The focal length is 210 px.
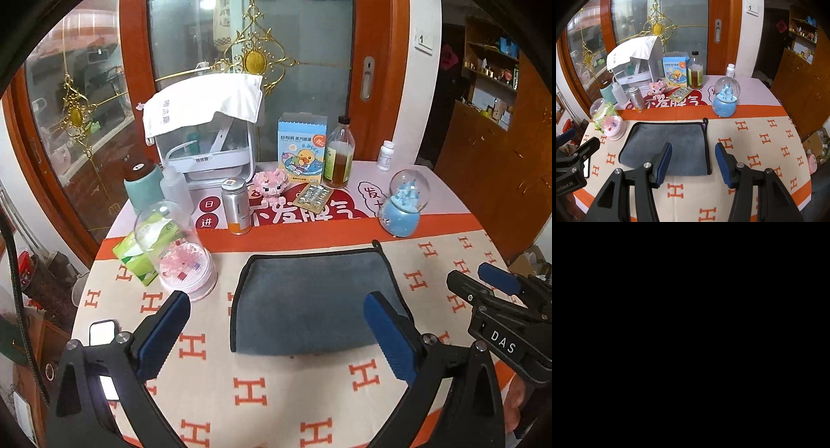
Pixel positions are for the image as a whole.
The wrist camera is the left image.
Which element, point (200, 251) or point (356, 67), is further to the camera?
point (356, 67)

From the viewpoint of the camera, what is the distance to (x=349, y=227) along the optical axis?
1.528ft

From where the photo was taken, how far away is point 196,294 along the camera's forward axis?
0.34m

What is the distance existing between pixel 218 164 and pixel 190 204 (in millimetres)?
121

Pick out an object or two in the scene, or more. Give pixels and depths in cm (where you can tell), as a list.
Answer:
- grey towel (307,304): 33.3 cm
- glass dome (179,248)
- phone (102,332)

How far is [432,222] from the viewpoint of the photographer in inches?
18.68

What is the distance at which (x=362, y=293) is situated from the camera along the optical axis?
34.0cm

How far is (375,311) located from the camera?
0.317 ft

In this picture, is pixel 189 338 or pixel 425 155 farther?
pixel 425 155

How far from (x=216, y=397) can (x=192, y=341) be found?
9.9 cm

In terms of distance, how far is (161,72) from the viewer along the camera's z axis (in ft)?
1.41

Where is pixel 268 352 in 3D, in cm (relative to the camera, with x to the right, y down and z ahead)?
(-0.8, 16.9, 26.8)

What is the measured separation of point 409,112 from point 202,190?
759 millimetres

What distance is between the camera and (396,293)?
0.33 m

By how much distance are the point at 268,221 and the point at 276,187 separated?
8.1 centimetres

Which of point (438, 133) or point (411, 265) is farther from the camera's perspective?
point (438, 133)

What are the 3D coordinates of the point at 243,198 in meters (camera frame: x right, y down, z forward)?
(-0.059, -0.066, 0.399)

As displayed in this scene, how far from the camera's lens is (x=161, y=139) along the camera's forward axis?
0.44 meters
